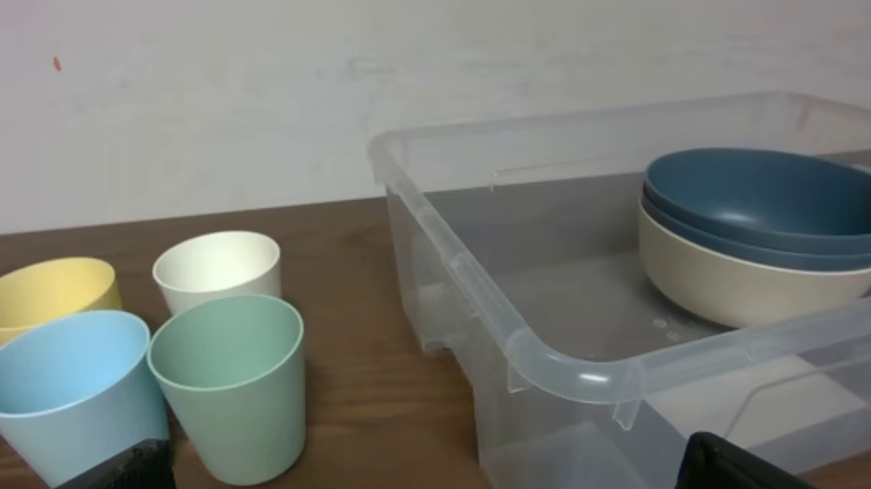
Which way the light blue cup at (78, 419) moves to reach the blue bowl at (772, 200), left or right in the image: right.
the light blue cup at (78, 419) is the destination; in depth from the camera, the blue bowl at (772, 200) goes closer
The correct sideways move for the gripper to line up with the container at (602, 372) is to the right.
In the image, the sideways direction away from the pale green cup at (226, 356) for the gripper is right.
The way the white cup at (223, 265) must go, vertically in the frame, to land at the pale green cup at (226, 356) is down.
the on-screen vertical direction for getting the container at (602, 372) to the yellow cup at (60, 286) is up
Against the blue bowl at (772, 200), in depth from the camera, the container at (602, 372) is closer.
